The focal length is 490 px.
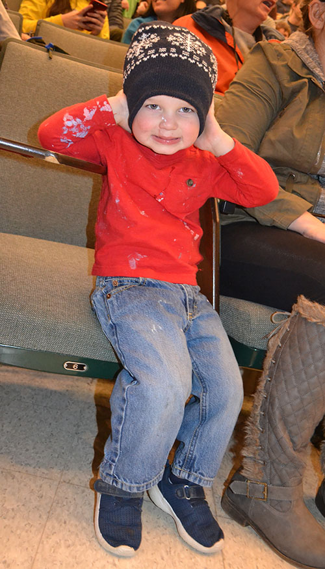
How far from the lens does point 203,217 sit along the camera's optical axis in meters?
1.29

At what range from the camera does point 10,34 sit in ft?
5.76

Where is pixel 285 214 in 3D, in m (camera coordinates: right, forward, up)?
(0.32, 1.29, 0.19)

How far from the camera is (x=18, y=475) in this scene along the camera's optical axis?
1.17 meters

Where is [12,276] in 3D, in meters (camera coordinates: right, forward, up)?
(-0.33, 1.09, 0.02)

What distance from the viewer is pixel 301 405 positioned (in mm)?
1073

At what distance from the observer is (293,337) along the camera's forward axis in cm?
109

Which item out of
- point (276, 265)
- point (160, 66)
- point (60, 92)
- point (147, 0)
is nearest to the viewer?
point (160, 66)

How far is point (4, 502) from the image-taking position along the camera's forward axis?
1062 mm

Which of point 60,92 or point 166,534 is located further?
point 60,92

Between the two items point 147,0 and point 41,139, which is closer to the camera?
point 41,139

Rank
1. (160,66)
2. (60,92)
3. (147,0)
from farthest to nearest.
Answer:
(147,0)
(60,92)
(160,66)

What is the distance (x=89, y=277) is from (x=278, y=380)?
0.53 meters

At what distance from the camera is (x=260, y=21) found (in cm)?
203

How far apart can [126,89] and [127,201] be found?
243mm

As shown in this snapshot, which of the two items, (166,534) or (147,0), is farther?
(147,0)

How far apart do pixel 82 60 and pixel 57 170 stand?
0.47 m

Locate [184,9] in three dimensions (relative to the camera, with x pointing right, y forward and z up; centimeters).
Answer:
(12, 261, 146)

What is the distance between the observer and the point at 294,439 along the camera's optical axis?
1.09 meters

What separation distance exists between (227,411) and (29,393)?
0.78 m

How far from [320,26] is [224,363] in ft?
3.34

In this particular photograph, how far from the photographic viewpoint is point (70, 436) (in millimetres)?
1396

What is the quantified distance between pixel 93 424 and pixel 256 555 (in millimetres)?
600
